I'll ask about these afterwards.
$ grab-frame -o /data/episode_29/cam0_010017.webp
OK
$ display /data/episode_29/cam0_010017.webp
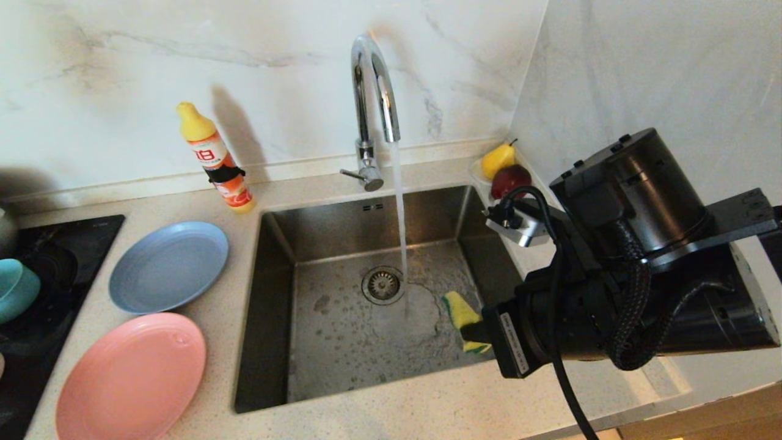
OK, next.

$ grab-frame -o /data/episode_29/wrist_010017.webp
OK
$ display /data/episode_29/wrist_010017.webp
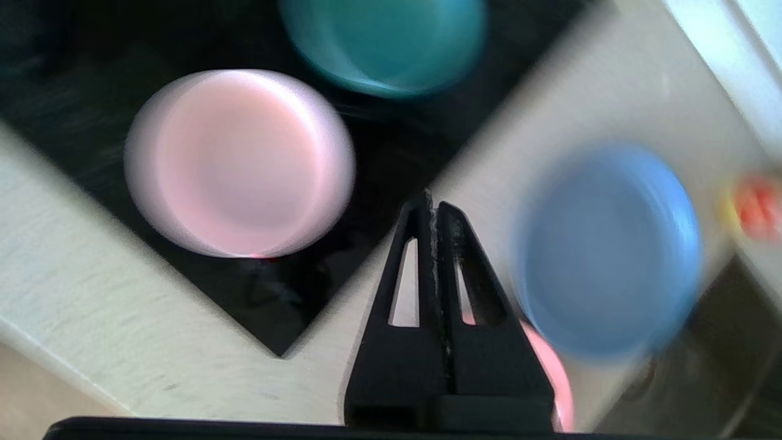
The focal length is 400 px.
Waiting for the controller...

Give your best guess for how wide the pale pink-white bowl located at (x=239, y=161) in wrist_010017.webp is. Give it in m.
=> about 0.172 m
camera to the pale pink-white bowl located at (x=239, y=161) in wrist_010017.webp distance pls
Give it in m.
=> about 0.303 m
